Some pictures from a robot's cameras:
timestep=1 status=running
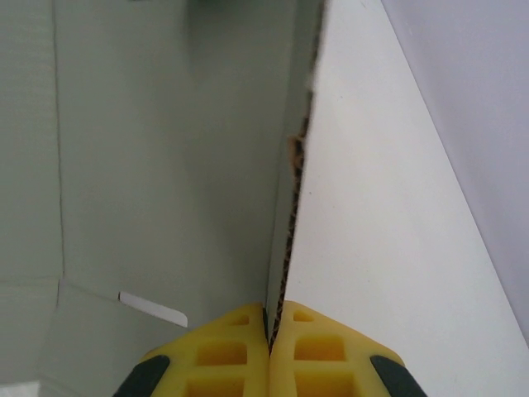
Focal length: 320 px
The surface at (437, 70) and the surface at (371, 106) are 14 cm apart.
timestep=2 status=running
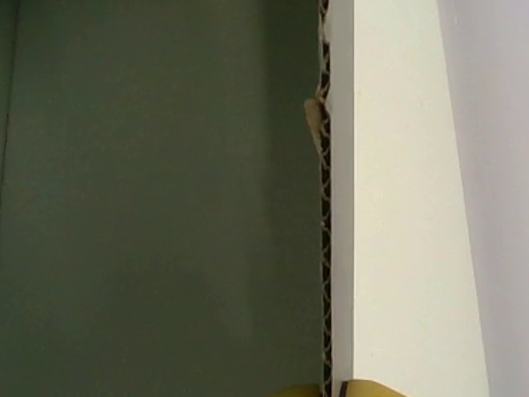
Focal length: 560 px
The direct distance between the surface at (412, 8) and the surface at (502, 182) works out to 17 cm.
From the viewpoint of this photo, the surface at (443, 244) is 42 cm away.
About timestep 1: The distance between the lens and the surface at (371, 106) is 34 cm.
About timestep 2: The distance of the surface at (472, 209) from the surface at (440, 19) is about 16 cm.
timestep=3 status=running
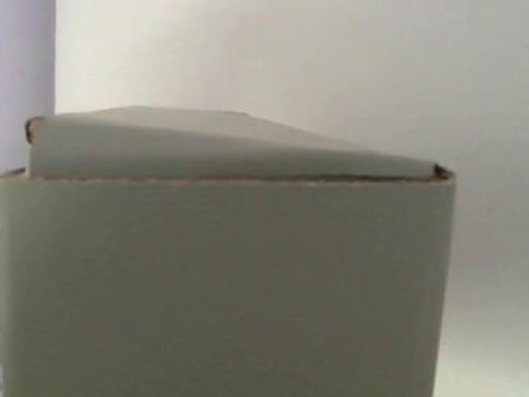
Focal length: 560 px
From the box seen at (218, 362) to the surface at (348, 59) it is 20 cm.
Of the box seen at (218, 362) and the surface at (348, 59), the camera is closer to the box seen at (218, 362).
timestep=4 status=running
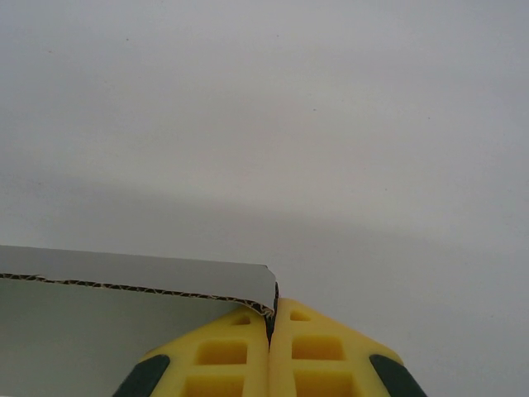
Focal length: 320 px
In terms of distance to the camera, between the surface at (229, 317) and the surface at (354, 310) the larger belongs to the surface at (354, 310).
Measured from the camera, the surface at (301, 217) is 24 cm away.
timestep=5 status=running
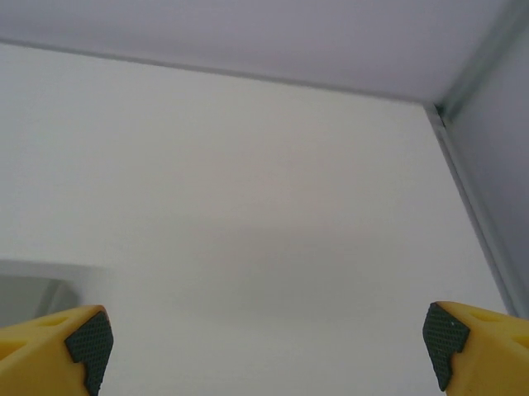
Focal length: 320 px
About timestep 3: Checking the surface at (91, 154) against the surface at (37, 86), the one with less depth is the surface at (91, 154).
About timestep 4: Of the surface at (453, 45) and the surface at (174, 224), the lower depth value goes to the surface at (174, 224).
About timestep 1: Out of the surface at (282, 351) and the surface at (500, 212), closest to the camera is the surface at (282, 351).
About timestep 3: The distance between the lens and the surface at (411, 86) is 21 cm.
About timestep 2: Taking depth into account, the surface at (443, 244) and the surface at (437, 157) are 7 cm apart.
